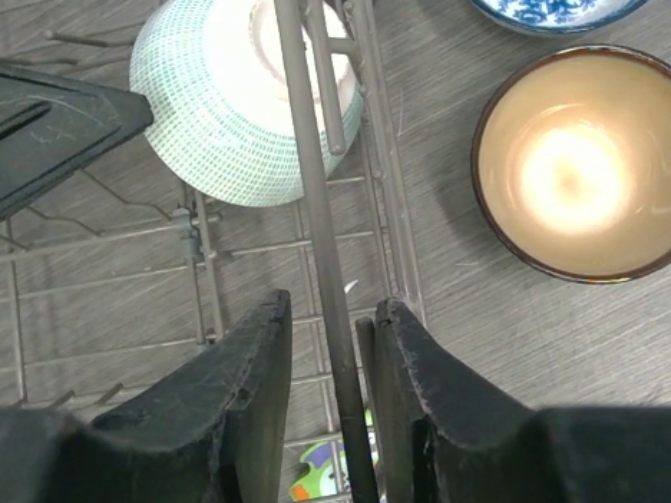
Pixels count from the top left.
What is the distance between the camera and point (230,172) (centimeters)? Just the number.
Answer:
26.1
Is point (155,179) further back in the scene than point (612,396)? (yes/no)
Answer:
Yes
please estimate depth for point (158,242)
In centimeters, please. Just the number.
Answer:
37.6
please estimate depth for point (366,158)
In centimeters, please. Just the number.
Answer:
35.3
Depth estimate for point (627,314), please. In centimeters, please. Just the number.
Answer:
33.0
